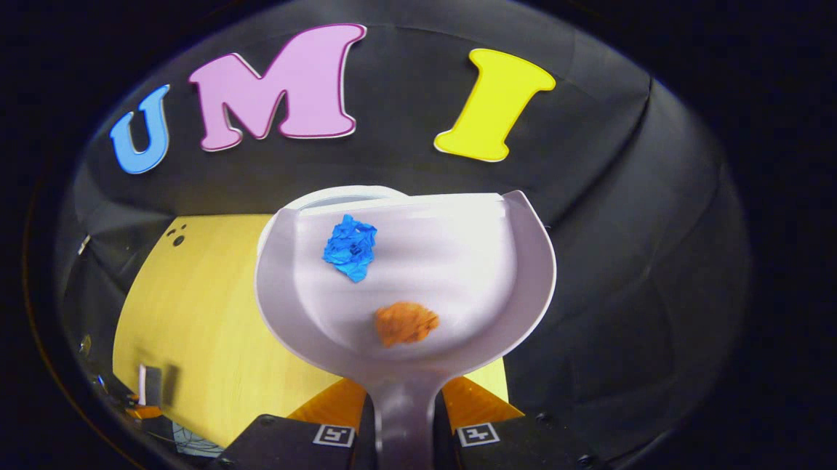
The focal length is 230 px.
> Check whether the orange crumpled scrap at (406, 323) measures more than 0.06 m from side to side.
nope
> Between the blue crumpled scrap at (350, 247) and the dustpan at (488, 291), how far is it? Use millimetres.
109 mm
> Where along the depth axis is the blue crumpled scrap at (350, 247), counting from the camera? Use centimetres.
17.4 cm
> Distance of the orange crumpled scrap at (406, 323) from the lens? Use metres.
0.154 m
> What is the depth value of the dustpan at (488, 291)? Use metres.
0.159 m
